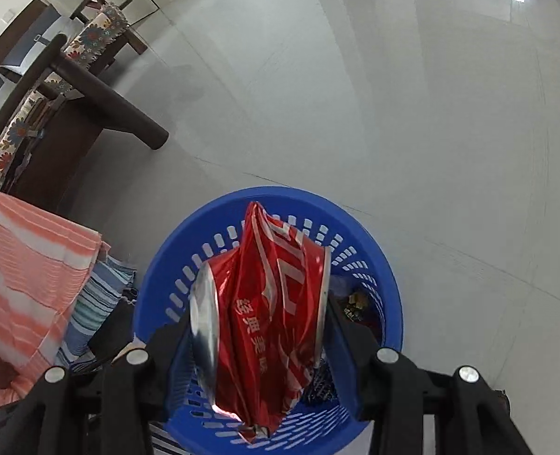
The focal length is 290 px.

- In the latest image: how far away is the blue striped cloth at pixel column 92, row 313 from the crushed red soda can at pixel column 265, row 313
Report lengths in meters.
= 0.459
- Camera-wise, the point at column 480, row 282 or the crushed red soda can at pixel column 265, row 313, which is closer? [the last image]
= crushed red soda can at pixel column 265, row 313
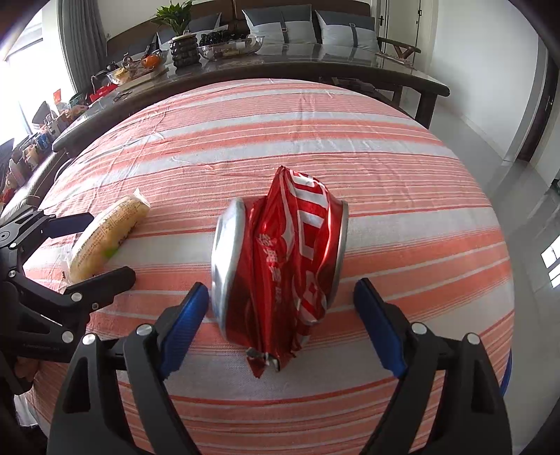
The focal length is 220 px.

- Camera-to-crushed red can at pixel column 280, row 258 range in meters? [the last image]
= 0.081
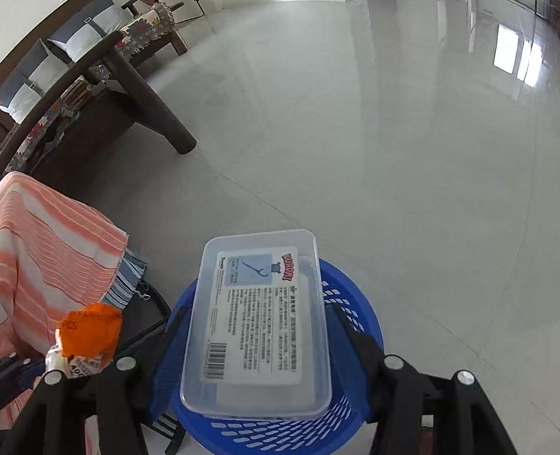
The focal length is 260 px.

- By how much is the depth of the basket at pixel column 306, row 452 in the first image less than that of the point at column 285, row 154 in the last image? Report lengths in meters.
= 0.568
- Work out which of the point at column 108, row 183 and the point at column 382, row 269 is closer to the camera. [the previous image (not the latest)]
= point at column 382, row 269
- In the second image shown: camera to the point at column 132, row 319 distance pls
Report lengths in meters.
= 0.107
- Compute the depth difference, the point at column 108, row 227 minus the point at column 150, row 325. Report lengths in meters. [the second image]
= 0.056
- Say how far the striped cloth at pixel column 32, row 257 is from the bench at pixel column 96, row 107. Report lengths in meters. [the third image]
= 0.825
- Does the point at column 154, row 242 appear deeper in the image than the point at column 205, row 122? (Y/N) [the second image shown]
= N.
